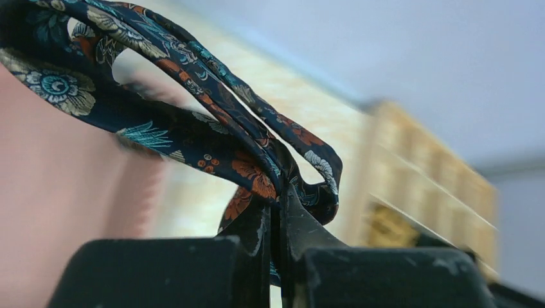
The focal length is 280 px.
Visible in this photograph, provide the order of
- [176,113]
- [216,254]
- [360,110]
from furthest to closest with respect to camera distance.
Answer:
[360,110]
[176,113]
[216,254]

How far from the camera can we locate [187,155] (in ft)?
0.384

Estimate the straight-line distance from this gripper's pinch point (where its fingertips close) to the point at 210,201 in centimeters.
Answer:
27.3

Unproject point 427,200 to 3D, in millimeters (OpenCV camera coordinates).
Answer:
(354, 110, 651)

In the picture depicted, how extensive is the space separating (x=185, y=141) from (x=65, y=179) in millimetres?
288

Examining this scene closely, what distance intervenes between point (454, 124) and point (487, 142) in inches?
4.82

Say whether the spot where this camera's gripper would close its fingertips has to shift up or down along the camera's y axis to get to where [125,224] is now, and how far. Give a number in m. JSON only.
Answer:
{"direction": "down", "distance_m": 0.068}

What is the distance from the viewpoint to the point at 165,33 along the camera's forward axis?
0.121m

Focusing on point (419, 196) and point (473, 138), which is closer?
point (419, 196)

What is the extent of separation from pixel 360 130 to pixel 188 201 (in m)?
0.385

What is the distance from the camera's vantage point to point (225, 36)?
18.62 inches

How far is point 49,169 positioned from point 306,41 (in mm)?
432

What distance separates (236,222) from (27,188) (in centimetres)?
33.1

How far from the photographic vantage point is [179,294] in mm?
31

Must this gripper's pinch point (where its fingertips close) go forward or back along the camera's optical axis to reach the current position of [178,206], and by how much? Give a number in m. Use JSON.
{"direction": "forward", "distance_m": 0.227}

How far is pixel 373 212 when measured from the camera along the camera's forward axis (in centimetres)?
52.7

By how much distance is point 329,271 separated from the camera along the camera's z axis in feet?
0.106

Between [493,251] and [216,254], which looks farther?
[493,251]

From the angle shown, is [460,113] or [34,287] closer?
[34,287]

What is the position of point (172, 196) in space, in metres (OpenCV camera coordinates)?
(-0.142, 0.057, 0.375)

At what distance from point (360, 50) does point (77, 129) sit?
0.458m

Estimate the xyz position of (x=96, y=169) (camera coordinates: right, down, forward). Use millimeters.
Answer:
(-220, 18, 335)

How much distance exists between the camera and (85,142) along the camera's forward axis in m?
0.335

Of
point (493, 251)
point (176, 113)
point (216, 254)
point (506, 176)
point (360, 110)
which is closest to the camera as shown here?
point (216, 254)

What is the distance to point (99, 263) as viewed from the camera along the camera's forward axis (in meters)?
0.033

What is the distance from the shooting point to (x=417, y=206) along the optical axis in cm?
63.5

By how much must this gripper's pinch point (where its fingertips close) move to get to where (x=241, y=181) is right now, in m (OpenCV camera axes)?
(-0.014, -0.008, -0.034)
